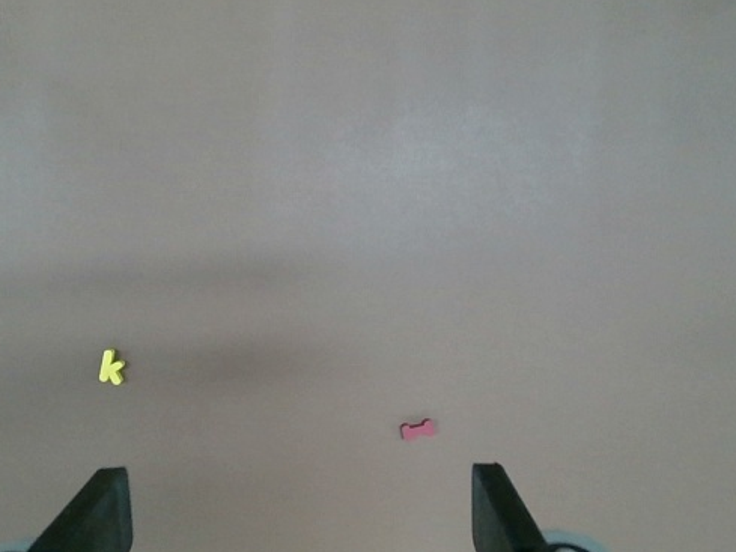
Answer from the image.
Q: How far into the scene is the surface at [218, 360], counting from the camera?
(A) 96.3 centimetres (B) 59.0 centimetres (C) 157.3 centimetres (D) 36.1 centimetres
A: B
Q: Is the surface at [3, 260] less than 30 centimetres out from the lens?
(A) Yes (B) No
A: B
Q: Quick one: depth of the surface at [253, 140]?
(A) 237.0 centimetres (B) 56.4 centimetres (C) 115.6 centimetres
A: B
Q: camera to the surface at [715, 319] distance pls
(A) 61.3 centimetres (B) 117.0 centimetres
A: A
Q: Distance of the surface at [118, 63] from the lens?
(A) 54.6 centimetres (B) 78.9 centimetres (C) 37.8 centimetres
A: A
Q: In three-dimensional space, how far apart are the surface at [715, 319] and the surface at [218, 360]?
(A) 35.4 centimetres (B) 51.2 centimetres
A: B
